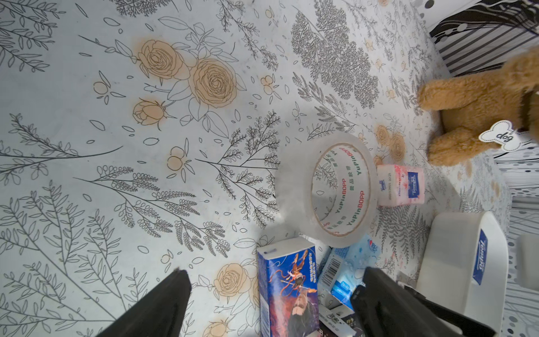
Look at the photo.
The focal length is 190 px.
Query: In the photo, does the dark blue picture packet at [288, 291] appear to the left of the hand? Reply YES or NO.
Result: NO
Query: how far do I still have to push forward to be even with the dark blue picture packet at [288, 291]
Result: 3.6 centimeters
